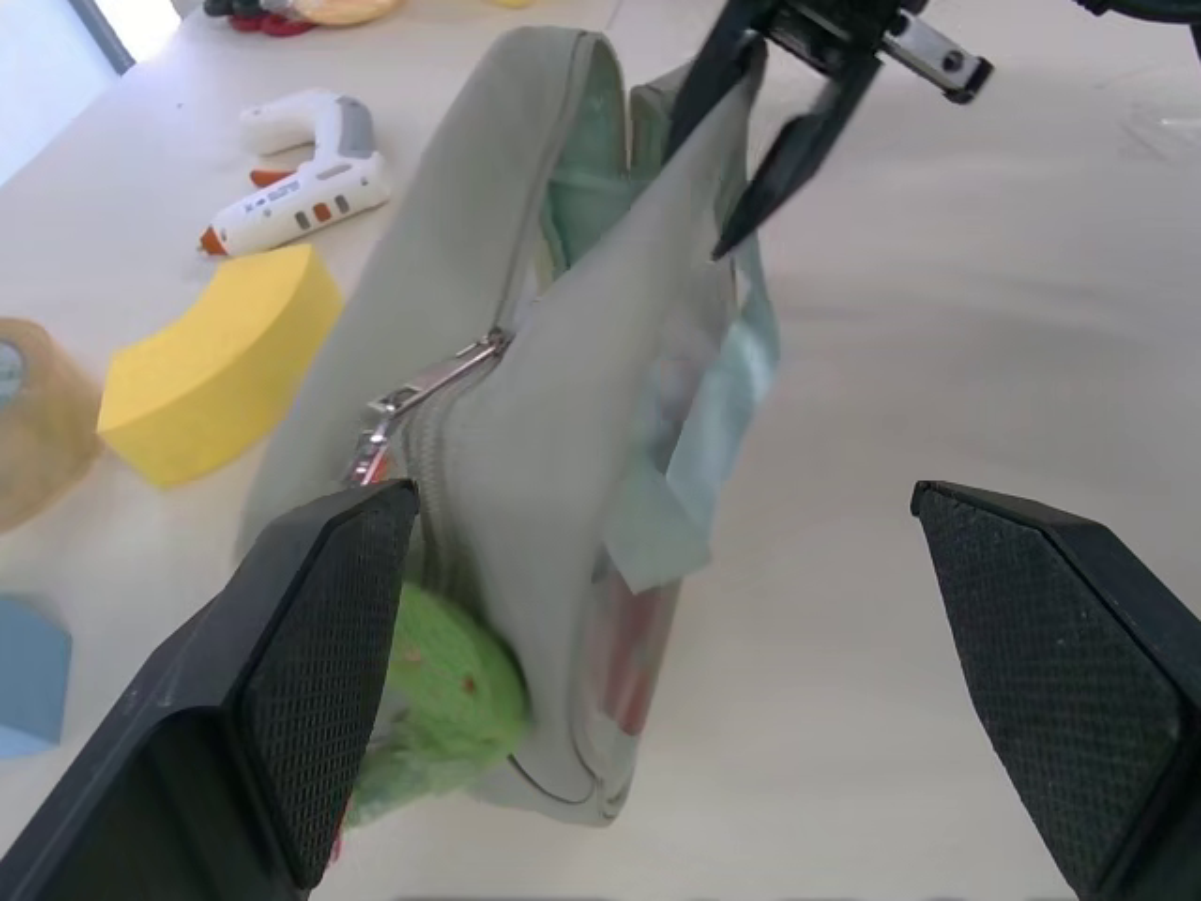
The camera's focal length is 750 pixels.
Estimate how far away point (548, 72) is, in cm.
21.0
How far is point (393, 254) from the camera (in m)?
0.174
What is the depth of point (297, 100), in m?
0.479
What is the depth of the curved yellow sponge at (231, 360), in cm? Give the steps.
Real size ≈ 12.9 cm
Edges: (119, 454), (332, 276)
Size in pixels = √((332 - 119)² + (454 - 276)²) = 278 px
Depth = focal length · real size / size in pixels = 750 · 12.9 / 278 = 34.8 cm
